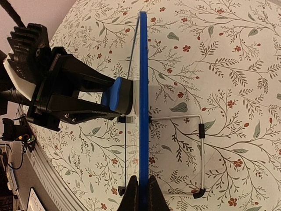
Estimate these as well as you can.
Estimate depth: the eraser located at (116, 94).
Approximately 151 mm.
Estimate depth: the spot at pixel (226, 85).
Approximately 241 mm.
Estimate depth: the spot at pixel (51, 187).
Approximately 401 mm.
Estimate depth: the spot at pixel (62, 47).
Approximately 165 mm.
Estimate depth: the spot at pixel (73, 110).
Approximately 145 mm.
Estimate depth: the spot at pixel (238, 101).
Approximately 228 mm.
